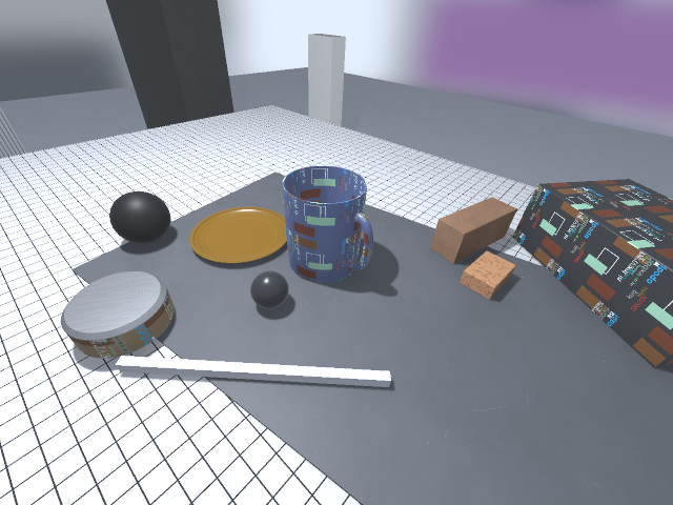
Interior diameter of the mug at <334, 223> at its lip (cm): 9
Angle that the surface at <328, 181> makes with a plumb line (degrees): 0
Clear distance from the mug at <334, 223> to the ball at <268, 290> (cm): 3
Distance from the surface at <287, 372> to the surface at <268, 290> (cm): 8
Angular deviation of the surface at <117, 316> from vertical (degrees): 90
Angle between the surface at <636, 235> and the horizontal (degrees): 0
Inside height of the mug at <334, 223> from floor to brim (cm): 10
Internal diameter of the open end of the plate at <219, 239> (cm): 13
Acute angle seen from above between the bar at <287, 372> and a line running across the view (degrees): 2
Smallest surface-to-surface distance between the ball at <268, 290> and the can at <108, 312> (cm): 8
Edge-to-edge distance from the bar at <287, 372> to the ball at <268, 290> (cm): 6
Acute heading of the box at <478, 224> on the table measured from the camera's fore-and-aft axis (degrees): 53
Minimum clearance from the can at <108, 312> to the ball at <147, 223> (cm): 7
